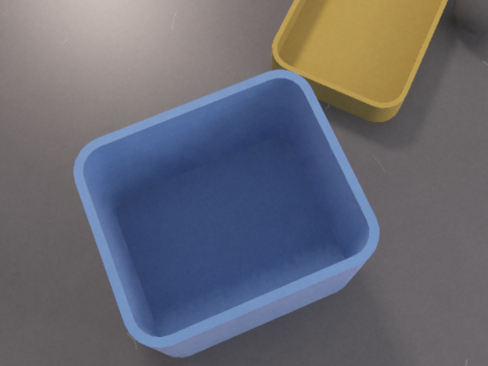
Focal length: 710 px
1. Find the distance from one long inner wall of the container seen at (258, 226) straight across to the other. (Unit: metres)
0.124
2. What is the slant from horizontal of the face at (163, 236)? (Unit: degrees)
0
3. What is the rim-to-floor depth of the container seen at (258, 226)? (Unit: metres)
0.116
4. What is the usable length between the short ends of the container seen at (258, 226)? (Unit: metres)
0.149
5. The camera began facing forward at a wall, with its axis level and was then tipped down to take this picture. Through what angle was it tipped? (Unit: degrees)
74
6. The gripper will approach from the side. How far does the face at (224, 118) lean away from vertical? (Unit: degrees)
0
